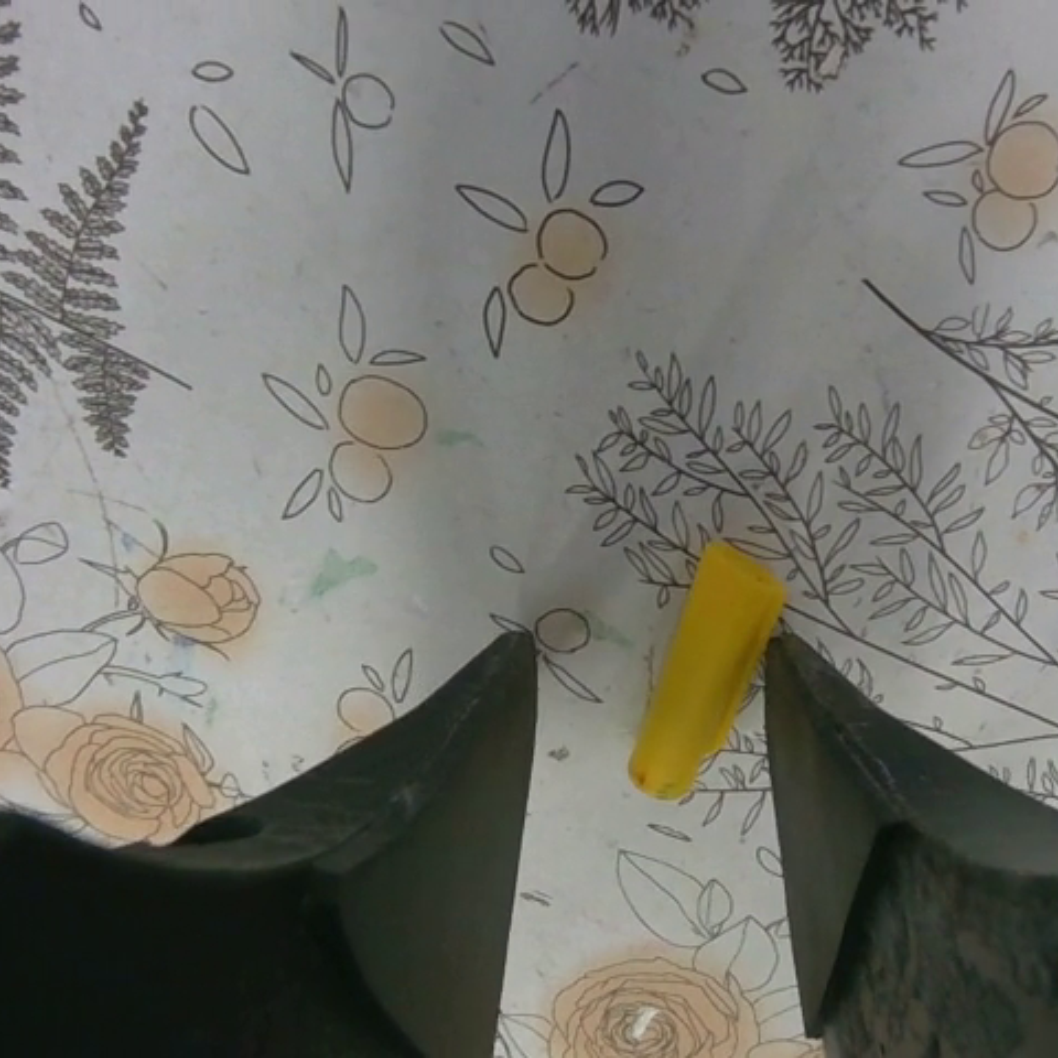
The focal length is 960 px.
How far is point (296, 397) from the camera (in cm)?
13.8
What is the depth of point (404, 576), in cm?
14.9
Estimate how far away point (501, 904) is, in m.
0.111
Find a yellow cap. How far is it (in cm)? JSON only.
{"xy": [732, 605], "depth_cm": 14.5}
